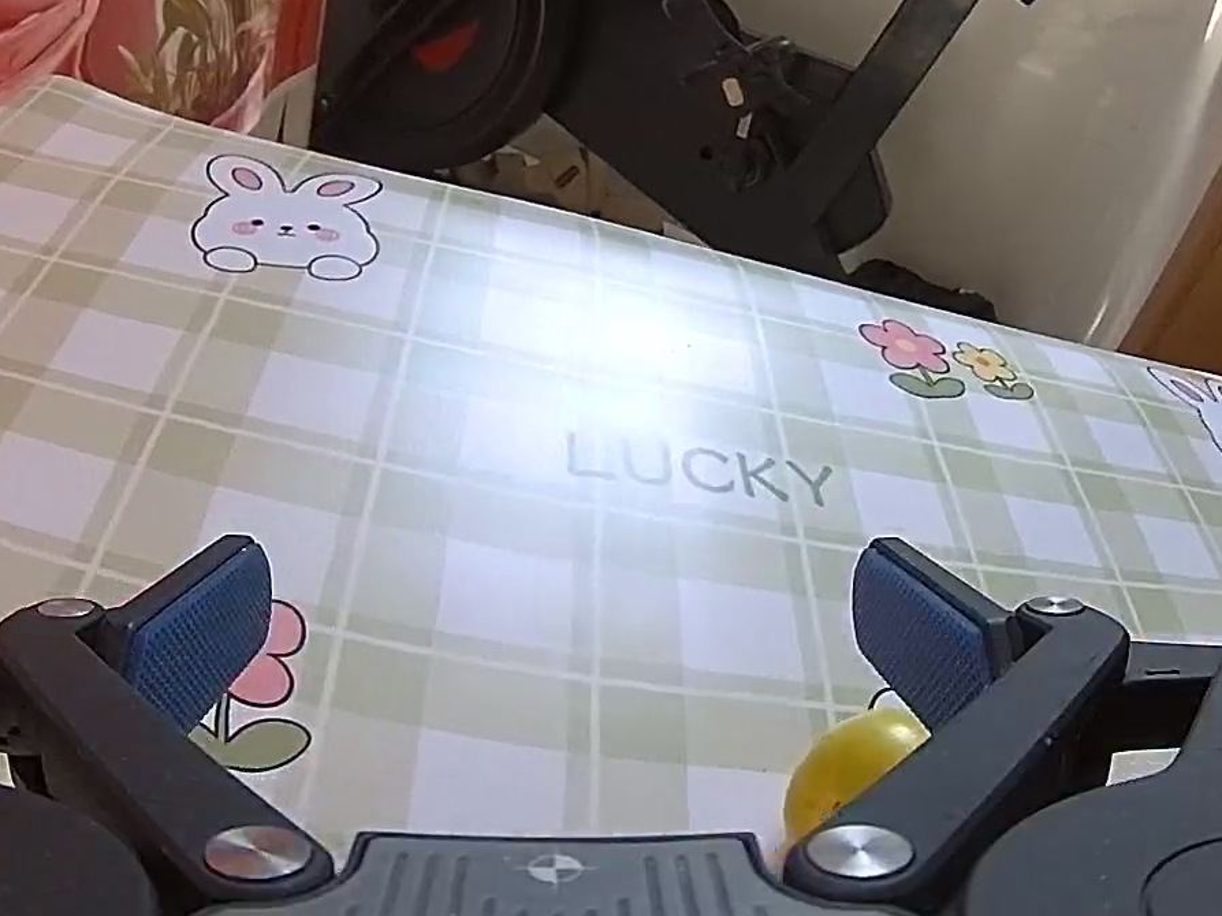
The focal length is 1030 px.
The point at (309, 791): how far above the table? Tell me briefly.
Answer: Relative to the table, the height of the point at (309, 791) is 0.0 centimeters.
